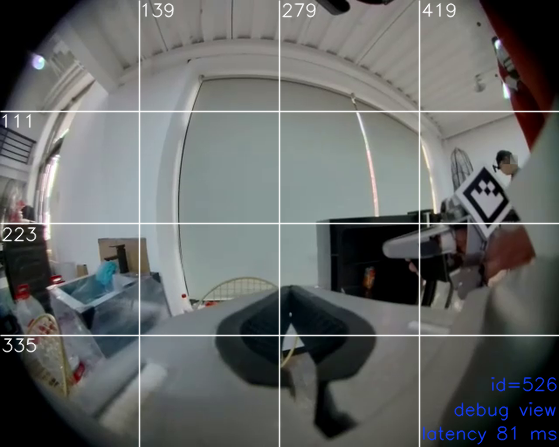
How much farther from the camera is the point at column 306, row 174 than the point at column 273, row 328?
34.3 inches behind.
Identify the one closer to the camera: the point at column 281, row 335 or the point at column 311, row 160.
Going with the point at column 281, row 335.
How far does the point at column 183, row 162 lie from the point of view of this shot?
Close to 31.2 inches.
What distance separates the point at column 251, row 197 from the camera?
Depth: 34.7 inches.
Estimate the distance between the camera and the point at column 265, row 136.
35.0 inches or so.
